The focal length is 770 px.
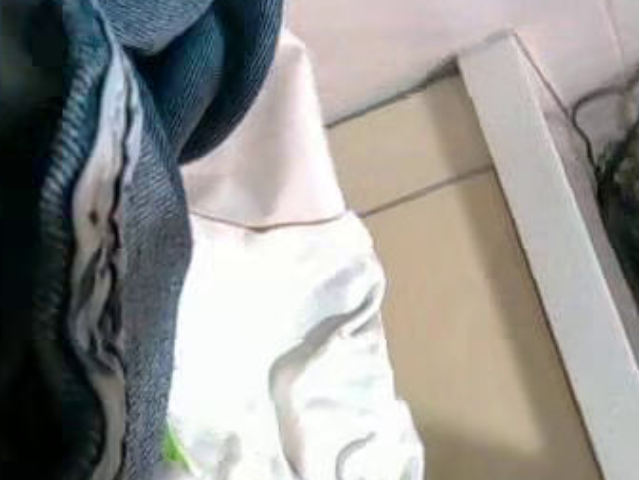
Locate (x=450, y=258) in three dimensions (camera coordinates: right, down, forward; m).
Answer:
(0.078, 0.011, 0.454)

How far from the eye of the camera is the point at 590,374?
411 millimetres

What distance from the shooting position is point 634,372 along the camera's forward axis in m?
0.40

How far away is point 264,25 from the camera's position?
0.10 m

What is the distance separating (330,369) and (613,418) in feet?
0.53

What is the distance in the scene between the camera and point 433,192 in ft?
1.51

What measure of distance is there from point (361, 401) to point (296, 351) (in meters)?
0.05

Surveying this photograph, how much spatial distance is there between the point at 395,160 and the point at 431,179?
2.7 cm

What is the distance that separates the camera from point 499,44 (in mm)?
395

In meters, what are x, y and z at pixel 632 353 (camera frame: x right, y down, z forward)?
(0.167, 0.060, 0.405)

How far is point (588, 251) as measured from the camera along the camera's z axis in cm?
41.7

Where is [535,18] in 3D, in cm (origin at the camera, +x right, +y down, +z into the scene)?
(10.9, -11.2, 37.4)

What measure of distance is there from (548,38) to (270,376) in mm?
231

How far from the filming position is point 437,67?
405mm

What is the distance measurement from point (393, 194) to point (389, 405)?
0.14 metres

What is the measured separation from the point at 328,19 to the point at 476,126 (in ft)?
0.51

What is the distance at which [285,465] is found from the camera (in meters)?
0.33

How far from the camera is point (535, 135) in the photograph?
431 mm
